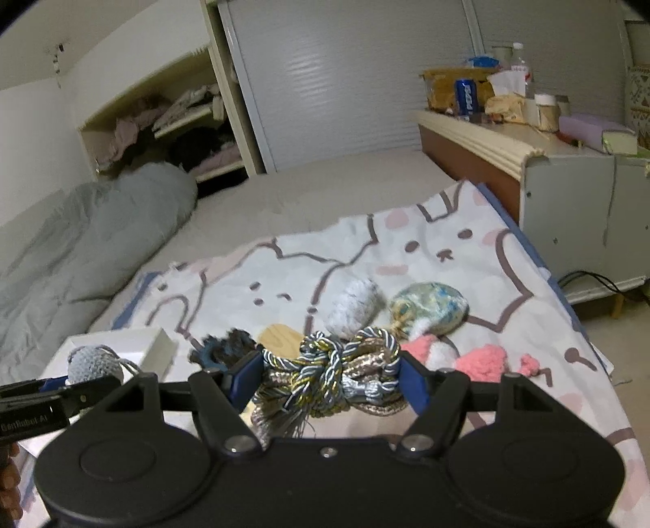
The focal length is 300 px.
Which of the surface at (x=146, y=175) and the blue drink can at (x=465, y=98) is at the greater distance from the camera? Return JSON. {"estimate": "surface at (x=146, y=175)"}
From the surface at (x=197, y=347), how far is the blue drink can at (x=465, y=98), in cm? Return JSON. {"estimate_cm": 81.1}
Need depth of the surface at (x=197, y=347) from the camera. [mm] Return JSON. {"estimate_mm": 408}
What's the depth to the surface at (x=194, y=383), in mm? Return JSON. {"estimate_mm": 84}
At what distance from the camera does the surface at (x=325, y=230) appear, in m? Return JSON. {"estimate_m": 0.582}
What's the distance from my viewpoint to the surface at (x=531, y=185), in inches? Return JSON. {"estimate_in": 12.5}
